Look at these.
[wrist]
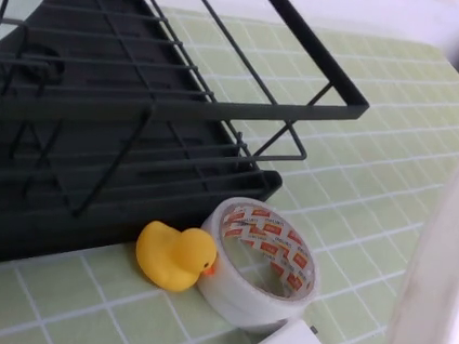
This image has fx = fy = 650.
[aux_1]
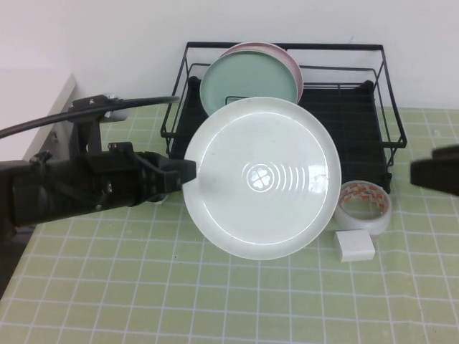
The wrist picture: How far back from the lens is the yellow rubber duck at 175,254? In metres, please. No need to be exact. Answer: 0.43
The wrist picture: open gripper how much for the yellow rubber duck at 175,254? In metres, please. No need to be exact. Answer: 0.05
